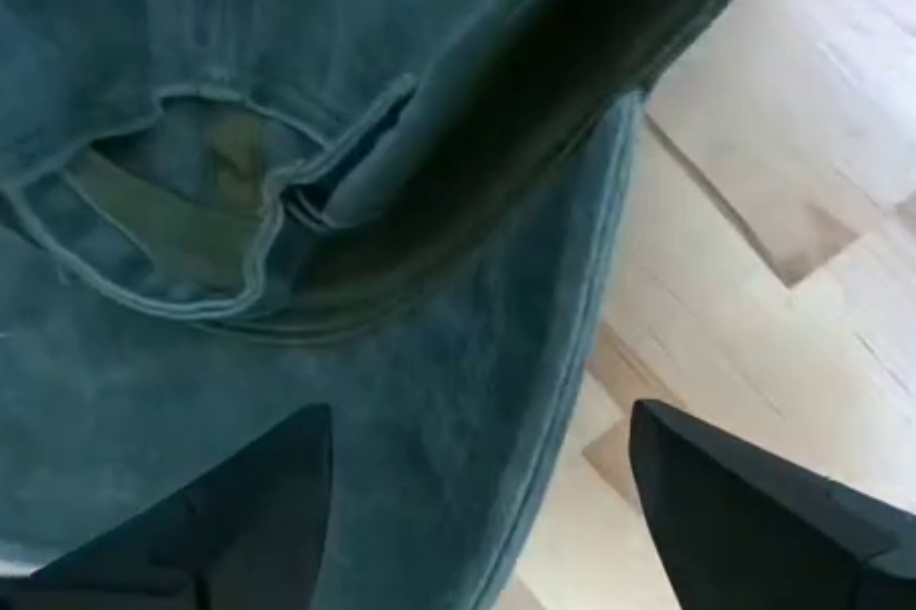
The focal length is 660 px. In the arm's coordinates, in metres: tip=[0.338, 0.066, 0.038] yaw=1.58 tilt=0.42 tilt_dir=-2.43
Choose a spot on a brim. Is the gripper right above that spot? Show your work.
Brim: at (398, 371)
Where the gripper would land: (504, 426)
Gap right in the image ≈ -0.025 m
Gap up in the image ≈ 0.007 m
Image right, in the arm's axes = (cos(yaw), sin(yaw)) = (cos(1.58), sin(1.58)) = (-0.009, 1.000)
Image up, in the arm's axes = (-sin(yaw), cos(yaw)) = (-1.000, -0.009)
Move = gap right × image right + gap up × image up = -0.025 × (-0.009, 1.000) + 0.007 × (-1.000, -0.009) = (-0.007, -0.025) m
Target = tip + move = (0.338, 0.066) + (-0.007, -0.025) = (0.331, 0.041) m
Length of the move = √((-0.007)² + (-0.025)²) = 0.026 m
Lined up (within 0.02 m)? 0.026 ≥ 0.02, so no
